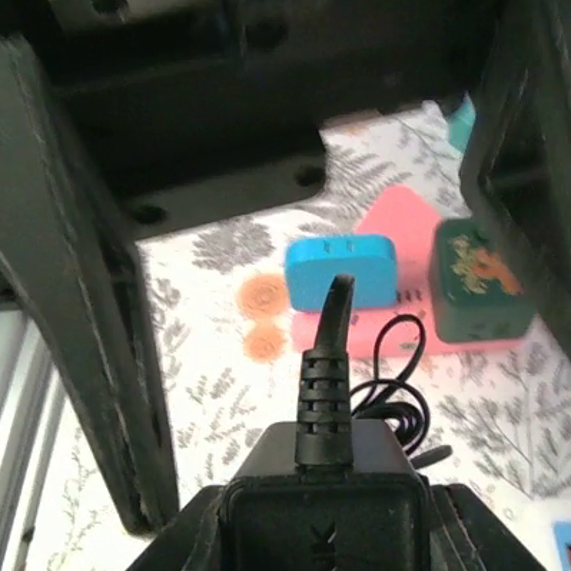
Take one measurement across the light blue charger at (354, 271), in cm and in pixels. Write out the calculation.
Actual size ≈ 6.3 cm
Opposite edges: (285, 275), (396, 270)
Size in pixels = √((396 − 285)² + (275 − 270)²) = 111 px
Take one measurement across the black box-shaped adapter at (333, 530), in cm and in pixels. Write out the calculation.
Actual size ≈ 2.5 cm
Opposite edges: (222, 534), (427, 528)
Size in pixels = √((427 − 222)² + (534 − 528)²) = 205 px
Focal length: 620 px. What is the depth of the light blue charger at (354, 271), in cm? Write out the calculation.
Distance = focal length × actual size ÷ size in pixels = 620 × 6.3 ÷ 111 = 35.2 cm
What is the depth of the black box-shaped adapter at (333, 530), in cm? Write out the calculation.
Distance = focal length × actual size ÷ size in pixels = 620 × 2.5 ÷ 205 = 7.6 cm
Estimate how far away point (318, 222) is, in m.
0.48
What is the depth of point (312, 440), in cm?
8.0
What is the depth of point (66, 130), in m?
0.10
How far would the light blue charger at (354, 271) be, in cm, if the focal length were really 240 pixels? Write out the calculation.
Distance = focal length × actual size ÷ size in pixels = 240 × 6.3 ÷ 111 = 13.6 cm
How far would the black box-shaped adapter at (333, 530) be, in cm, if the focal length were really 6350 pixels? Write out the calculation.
Distance = focal length × actual size ÷ size in pixels = 6350 × 2.5 ÷ 205 = 77.4 cm
